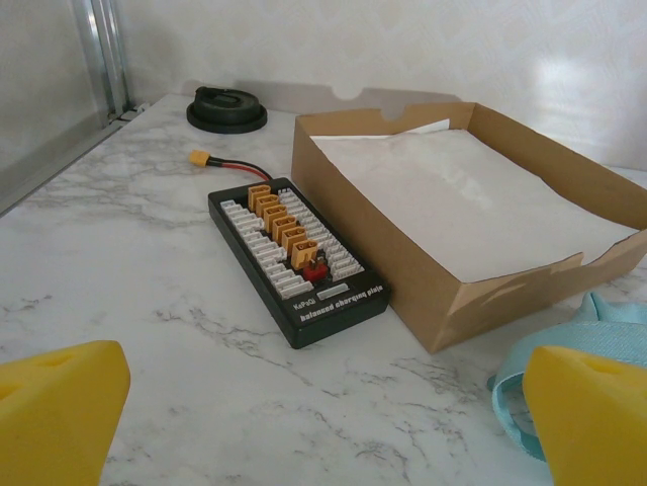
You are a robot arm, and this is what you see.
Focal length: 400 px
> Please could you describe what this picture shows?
A black charging board with rows of white and yellow connectors lies on a marble-patterned surface beside an open cardboard box, with a round black lid behind it, a light blue strap-like item to the right and yellow gripper fingers at the edges.
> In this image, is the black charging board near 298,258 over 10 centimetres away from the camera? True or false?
true
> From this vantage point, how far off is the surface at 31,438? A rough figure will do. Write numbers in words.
seven centimetres
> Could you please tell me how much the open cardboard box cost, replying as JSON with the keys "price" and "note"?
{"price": null, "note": "The price can't be told from the photo."}
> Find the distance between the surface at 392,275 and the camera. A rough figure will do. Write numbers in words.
twenty-four centimetres
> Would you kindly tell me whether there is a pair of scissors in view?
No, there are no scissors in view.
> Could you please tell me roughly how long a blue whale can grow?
About 30 metres.
